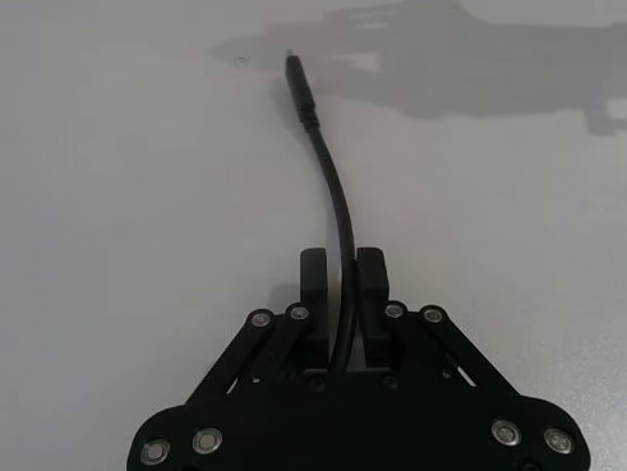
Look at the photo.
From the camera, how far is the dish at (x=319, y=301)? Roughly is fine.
This photo doesn't show any dish.
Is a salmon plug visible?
Nope.
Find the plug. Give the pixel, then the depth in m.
(x=296, y=82), 0.23 m
